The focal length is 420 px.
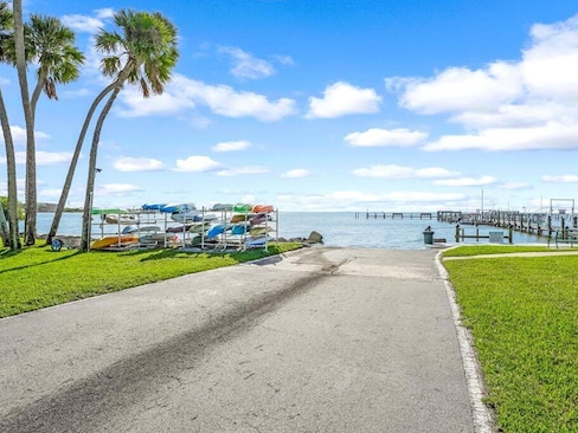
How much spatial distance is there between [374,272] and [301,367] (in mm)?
7623

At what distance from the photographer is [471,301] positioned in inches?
316

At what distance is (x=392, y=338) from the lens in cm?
584

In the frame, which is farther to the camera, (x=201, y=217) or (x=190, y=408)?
(x=201, y=217)

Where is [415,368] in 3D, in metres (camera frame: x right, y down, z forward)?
(1.42, 1.71, 4.76)

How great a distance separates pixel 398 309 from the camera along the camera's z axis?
764 centimetres

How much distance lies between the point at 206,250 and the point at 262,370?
44.2ft

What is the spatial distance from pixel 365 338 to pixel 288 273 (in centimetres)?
596

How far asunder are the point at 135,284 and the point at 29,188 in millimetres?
12351

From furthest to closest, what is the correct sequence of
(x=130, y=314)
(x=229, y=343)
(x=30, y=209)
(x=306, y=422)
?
(x=30, y=209)
(x=130, y=314)
(x=229, y=343)
(x=306, y=422)

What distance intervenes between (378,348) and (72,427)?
353 cm

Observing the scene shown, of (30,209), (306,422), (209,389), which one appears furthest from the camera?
(30,209)

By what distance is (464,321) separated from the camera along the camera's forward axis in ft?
22.1

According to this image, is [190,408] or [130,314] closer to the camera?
[190,408]

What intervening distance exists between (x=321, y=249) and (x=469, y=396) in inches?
573

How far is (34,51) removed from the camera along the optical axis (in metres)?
20.5

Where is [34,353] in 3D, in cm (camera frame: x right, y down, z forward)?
(-311, 167, 517)

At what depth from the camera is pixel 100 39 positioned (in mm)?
19209

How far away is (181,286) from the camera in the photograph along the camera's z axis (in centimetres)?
968

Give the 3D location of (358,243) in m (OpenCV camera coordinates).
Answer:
(5.82, 2.24, 35.42)

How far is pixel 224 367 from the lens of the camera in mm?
4742

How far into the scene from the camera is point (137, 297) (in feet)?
27.9

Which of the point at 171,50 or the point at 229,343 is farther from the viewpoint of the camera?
the point at 171,50
